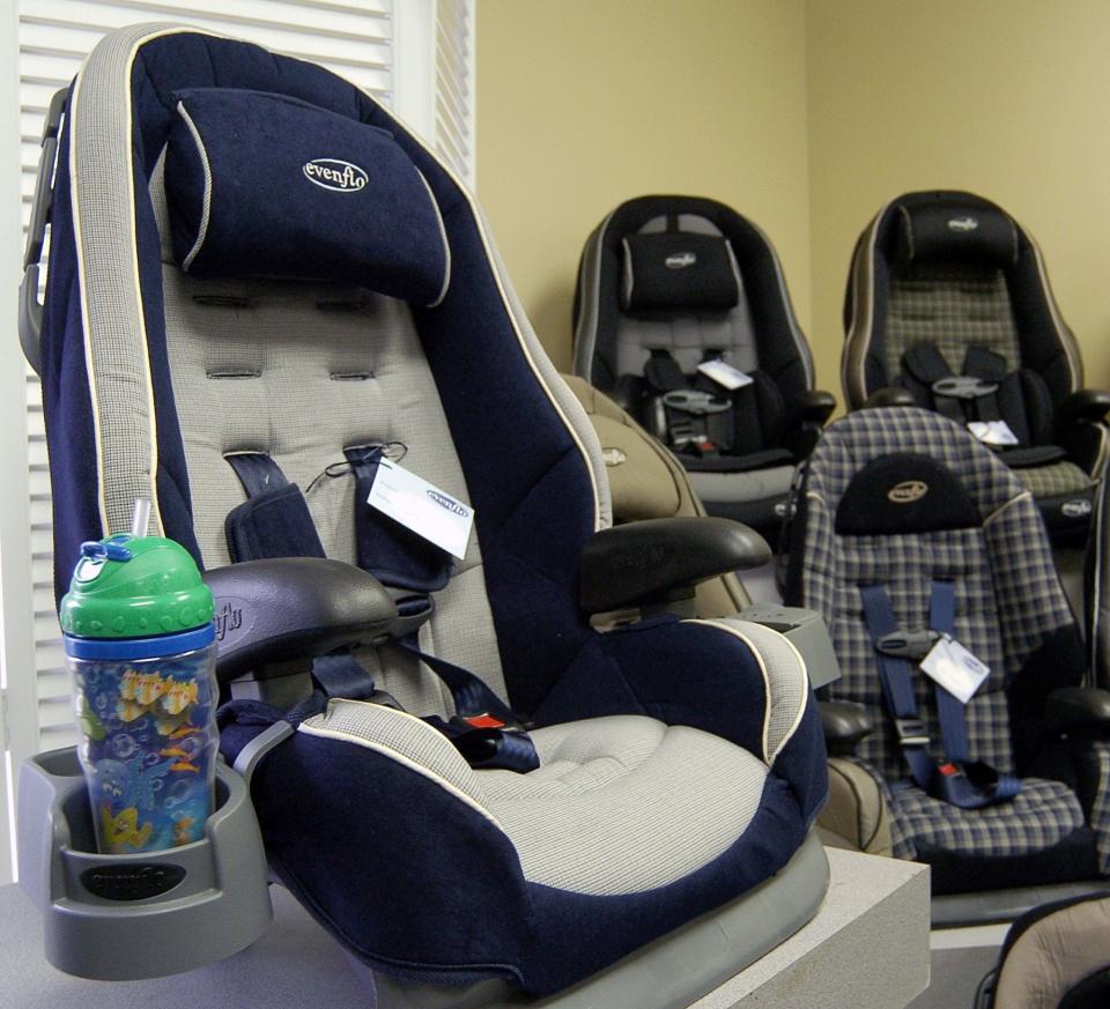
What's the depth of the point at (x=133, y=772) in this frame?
In this image, the depth of the point at (x=133, y=772) is roughly 3.1 feet.

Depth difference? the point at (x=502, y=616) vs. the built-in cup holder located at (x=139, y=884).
The point at (x=502, y=616) is farther from the camera than the built-in cup holder located at (x=139, y=884) by 1.5 feet.

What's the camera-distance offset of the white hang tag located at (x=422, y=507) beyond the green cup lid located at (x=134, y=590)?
Depth-wise, the white hang tag located at (x=422, y=507) exceeds the green cup lid located at (x=134, y=590) by 1.4 feet.

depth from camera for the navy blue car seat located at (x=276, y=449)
The depth of the navy blue car seat located at (x=276, y=449) is 4.4 feet.

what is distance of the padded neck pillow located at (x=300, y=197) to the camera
As far as I can tell, the padded neck pillow located at (x=300, y=197) is 4.1 feet from the camera.

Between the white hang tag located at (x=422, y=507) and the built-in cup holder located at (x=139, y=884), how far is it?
A string stretched from the built-in cup holder located at (x=139, y=884) to the white hang tag located at (x=422, y=507) would measure 1.5 feet.

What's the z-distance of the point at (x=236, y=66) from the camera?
Relative to the camera, the point at (x=236, y=66) sits at a depth of 4.3 feet.

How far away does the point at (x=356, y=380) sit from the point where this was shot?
The point at (x=356, y=380) lies at roughly 4.6 feet from the camera.

